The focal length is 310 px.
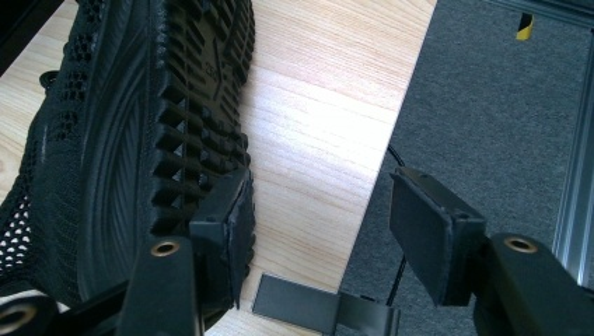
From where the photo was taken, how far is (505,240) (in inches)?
2.60

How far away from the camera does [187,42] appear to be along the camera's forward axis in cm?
12.9

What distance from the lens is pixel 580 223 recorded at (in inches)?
32.98

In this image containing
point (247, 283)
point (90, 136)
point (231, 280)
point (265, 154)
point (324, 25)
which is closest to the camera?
point (231, 280)

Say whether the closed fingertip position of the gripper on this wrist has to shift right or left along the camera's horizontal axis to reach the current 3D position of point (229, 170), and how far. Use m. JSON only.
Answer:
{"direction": "left", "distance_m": 0.042}

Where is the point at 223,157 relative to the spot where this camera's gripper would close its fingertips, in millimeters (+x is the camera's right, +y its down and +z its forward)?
(-44, -12, 36)

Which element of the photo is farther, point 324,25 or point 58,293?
point 324,25

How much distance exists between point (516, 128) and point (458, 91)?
201 millimetres

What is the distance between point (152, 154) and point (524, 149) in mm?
1086

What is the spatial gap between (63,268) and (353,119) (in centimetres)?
16.7

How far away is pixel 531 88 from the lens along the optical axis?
96.5 cm

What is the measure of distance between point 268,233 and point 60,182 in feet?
0.337

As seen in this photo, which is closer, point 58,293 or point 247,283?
point 58,293

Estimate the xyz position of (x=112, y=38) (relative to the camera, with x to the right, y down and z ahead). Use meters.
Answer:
(-0.072, -0.051, 0.119)

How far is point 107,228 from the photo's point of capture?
0.100m

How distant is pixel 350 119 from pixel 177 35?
0.384 feet

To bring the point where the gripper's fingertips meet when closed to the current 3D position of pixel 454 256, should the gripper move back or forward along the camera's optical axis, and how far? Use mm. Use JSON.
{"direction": "back", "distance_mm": 43}

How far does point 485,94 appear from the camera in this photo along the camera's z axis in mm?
961

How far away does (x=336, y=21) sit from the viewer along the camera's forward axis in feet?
0.736

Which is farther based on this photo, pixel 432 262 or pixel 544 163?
pixel 544 163

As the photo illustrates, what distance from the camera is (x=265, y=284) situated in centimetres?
16.7

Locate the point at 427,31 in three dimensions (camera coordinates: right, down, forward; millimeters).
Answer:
(449, -467, 1035)

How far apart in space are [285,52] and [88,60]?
0.416 ft

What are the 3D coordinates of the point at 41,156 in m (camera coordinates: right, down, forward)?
(-0.112, -0.005, 0.133)

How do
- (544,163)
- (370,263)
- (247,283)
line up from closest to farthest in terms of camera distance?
(247,283) → (370,263) → (544,163)

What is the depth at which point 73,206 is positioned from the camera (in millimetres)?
109

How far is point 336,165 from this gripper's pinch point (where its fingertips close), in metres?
0.081
